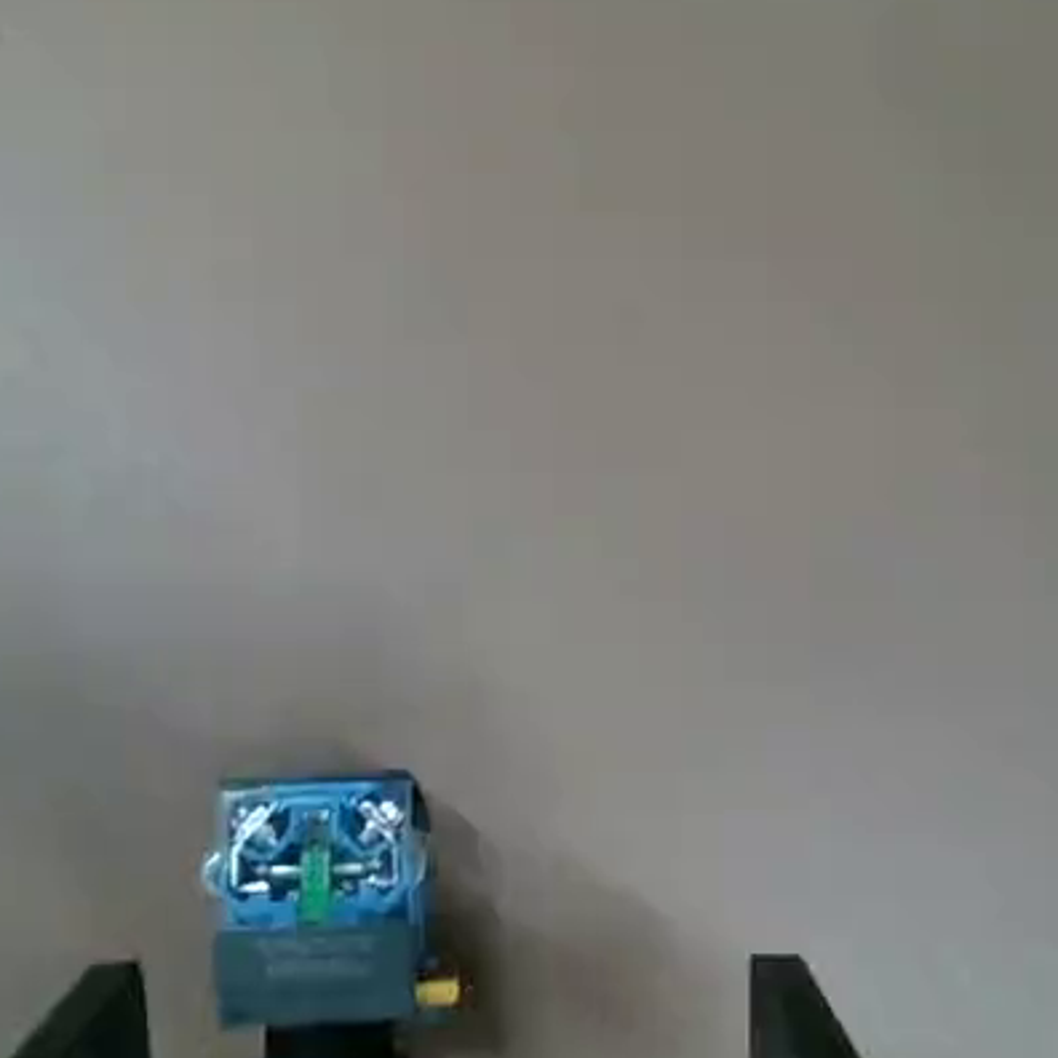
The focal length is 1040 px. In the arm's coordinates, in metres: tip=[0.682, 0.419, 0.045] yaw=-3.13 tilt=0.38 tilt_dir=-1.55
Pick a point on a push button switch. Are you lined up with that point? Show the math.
Push button switch: pixel (316, 989)
Going straight down, the gripper lands at: (457, 967)
Offset right in the image: about -0.019 m
Offset up in the image: about -0.003 m
Image right, in the arm's axes = (cos(yaw), sin(yaw)) = (cos(-3.13), sin(-3.13)) = (-1.000, -0.012)
Image up, in the arm's axes = (-sin(yaw), cos(yaw)) = (0.012, -1.000)
Move = offset right * image right + offset up * image up = -0.019 * (-1.000, -0.012) + (-0.003) * (0.012, -1.000) = (0.019, 0.003) m
Target = tip + move = (0.682, 0.419) + (0.019, 0.003) = (0.701, 0.422) m
Length of the move = sqrt(0.019^2 + 0.003^2) = 0.019 m
Lined up (within 0.02 m)? 0.019 < 0.02, so yes
